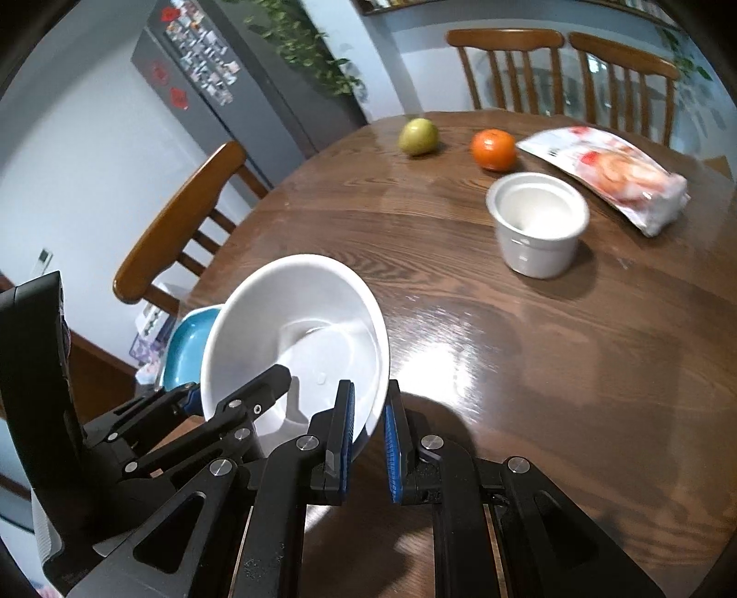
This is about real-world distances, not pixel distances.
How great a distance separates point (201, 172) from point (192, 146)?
52.25 inches

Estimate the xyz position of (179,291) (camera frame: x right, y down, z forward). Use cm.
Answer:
(-124.3, -15.8, 160.8)

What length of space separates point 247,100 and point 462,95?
0.985 meters

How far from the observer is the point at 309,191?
46.5cm

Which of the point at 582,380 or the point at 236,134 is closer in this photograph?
the point at 582,380

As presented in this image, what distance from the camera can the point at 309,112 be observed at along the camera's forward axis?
1.019 m

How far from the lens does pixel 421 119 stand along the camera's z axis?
1.137ft

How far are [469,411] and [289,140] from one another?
1253 millimetres

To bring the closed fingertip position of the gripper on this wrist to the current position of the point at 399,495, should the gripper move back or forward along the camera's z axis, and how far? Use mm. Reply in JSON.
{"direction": "back", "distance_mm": 64}

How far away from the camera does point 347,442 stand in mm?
81

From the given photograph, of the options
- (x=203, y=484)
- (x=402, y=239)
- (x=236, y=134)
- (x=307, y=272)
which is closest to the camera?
(x=203, y=484)

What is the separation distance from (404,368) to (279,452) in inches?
6.71

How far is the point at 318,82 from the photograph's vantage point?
96.5 cm

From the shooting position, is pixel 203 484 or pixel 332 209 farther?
pixel 332 209

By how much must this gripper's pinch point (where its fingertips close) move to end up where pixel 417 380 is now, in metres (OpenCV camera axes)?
(0.041, 0.017, 0.094)

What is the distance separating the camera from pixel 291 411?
0.161 metres

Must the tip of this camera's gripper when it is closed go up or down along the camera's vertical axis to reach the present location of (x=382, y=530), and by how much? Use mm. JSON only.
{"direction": "down", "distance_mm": 125}

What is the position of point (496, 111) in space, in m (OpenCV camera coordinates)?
(0.248, -0.386, 0.395)

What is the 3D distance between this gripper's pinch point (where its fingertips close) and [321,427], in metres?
0.044

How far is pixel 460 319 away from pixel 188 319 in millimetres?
356

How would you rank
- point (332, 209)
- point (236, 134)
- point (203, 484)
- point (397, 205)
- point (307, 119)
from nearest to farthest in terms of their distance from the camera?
1. point (203, 484)
2. point (397, 205)
3. point (332, 209)
4. point (307, 119)
5. point (236, 134)

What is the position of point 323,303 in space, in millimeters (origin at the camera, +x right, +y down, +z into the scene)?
(-25, -7, 166)

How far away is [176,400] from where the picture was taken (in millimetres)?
138

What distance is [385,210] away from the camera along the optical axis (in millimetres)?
348

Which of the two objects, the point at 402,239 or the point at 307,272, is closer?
the point at 307,272

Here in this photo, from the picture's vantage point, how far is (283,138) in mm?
1039

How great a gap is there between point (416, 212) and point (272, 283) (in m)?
0.225
